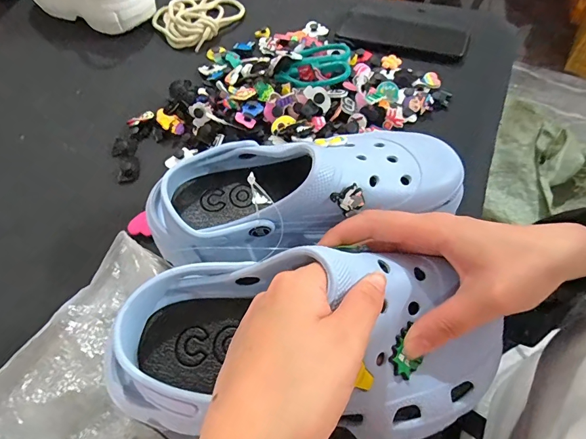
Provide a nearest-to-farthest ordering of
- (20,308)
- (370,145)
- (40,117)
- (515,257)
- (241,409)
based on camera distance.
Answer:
(241,409) < (515,257) < (370,145) < (20,308) < (40,117)

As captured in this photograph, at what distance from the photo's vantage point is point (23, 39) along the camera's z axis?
0.561 metres

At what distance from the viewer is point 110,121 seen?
0.454 m

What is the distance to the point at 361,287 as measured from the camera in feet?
0.632

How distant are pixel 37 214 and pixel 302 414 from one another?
1.240 feet

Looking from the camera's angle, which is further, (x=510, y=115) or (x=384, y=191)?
(x=510, y=115)

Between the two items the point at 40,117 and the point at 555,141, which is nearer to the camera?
the point at 40,117

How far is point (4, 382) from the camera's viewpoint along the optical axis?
27.8 centimetres

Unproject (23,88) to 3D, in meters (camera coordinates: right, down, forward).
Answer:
(-0.354, -0.172, 0.493)

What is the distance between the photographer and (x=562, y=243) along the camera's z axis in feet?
0.691

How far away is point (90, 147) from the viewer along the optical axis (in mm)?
433

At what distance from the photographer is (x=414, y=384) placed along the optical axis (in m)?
0.219

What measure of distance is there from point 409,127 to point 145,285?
1.049 ft

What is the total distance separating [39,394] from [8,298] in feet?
0.394

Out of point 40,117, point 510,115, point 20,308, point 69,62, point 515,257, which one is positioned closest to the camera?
point 515,257

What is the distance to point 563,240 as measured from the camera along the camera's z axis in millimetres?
212

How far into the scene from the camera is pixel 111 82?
0.492m

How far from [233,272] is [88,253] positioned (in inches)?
7.44

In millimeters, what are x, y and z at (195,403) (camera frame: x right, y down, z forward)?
(-51, 96, 195)

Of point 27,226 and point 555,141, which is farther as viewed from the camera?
point 555,141

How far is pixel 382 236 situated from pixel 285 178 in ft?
0.426

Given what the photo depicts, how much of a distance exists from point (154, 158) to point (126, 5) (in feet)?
0.852

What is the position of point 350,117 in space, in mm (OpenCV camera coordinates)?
(64, -113, 407)
